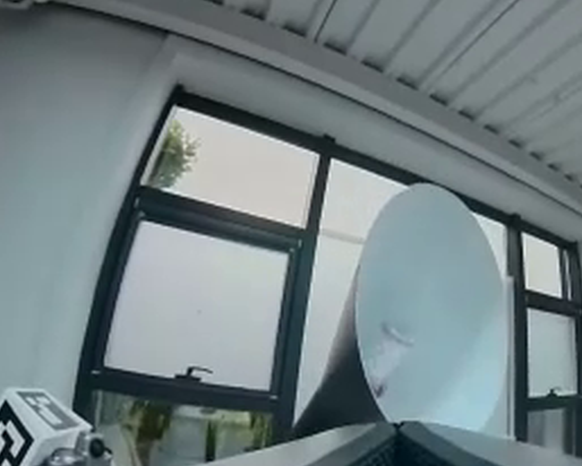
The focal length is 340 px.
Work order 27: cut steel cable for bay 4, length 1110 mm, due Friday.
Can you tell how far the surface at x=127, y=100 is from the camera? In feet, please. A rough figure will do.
About 5 ft.
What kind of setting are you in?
Indoors, beside large windows
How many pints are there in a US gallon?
8 pints
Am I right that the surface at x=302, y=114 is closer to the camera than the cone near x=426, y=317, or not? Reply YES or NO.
NO.
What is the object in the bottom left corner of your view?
It is a white cube with black marker patterns on its faces.
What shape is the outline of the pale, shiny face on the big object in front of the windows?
It looks like an oval.
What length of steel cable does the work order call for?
The work order calls for 1110 mm of steel cable.
